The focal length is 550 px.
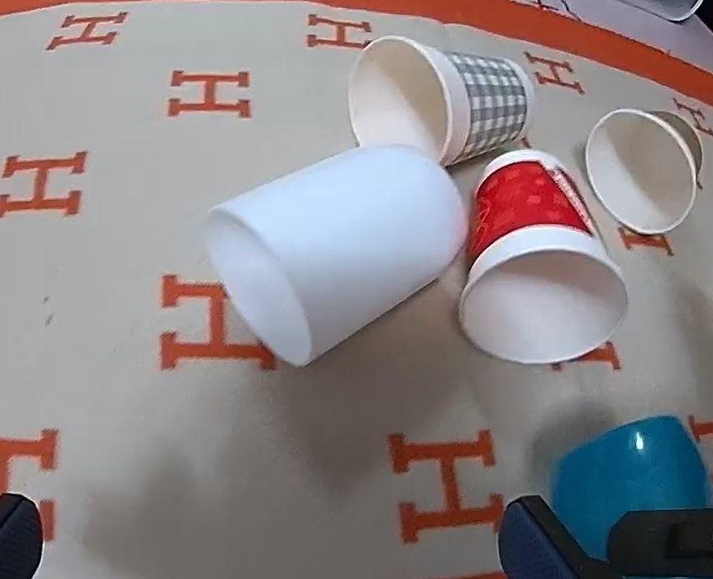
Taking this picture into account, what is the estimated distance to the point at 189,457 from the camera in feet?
0.60

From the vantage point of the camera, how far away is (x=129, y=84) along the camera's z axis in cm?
28.2

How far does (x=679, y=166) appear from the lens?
269 mm

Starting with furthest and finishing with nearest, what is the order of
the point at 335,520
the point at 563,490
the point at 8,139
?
the point at 8,139
the point at 335,520
the point at 563,490

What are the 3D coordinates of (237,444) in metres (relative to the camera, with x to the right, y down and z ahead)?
(-0.043, 0.057, 0.191)

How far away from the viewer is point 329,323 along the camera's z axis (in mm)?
184

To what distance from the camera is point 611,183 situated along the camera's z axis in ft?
1.02

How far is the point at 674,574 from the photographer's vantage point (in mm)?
113

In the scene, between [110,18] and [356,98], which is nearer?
[356,98]

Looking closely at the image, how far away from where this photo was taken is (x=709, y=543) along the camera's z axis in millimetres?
105

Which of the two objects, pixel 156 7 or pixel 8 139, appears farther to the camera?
pixel 156 7

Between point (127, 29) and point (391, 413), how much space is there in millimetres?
296

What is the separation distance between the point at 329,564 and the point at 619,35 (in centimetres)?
55.9

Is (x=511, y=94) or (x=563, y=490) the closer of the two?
(x=563, y=490)

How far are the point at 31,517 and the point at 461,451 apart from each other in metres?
0.16

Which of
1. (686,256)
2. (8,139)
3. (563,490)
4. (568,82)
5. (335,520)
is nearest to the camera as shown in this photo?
(563,490)

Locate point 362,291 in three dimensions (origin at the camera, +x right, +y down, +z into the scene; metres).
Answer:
(0.002, 0.001, 0.193)

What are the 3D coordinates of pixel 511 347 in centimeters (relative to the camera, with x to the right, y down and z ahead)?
(6.9, 2.4, 23.4)

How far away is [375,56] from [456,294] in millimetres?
124

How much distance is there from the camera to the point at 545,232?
0.641 ft

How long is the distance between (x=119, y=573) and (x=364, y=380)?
0.12 m

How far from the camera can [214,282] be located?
0.22 metres

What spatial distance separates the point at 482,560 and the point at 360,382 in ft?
0.28
